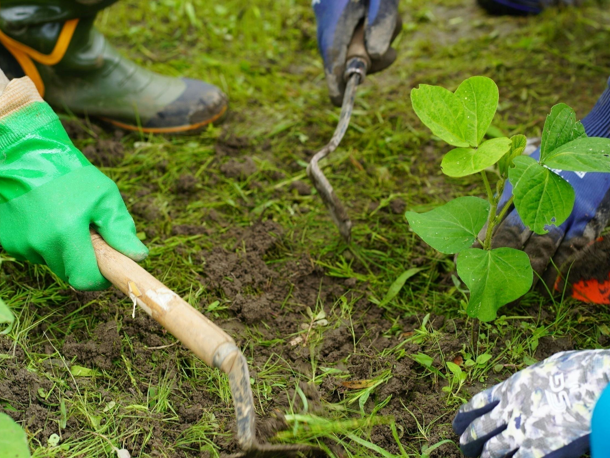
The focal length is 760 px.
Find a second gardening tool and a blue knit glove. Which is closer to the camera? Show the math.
Second gardening tool: pixel (342, 125), depth ≈ 87.9 cm
Blue knit glove: pixel (588, 186), depth ≈ 77.8 cm
Depths: 77.8 < 87.9
Closer to the camera: blue knit glove
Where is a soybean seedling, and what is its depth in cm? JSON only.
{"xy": [506, 166], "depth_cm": 64.8}
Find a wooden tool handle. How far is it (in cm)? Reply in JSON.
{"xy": [166, 306], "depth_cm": 62.4}
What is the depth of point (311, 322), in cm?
77.7
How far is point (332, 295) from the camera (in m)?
0.813
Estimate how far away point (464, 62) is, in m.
1.186
